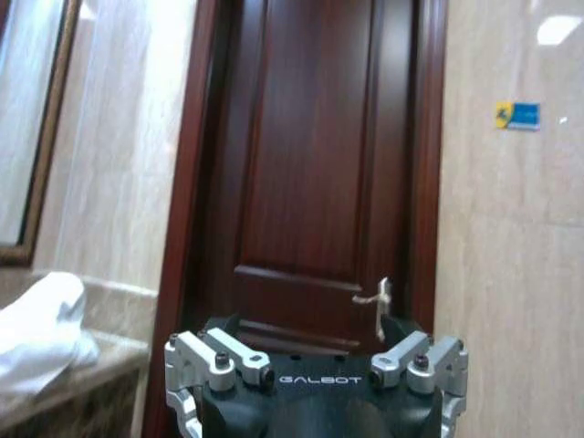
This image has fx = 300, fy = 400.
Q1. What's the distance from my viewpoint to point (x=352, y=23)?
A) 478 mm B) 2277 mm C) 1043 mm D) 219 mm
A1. C

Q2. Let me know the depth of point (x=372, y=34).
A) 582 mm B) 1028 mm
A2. B

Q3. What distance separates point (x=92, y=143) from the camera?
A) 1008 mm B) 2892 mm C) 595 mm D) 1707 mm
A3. A

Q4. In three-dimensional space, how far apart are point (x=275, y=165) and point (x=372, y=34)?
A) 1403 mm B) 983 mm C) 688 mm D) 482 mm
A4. D

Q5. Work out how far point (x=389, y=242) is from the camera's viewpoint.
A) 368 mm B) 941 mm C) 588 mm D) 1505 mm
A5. B

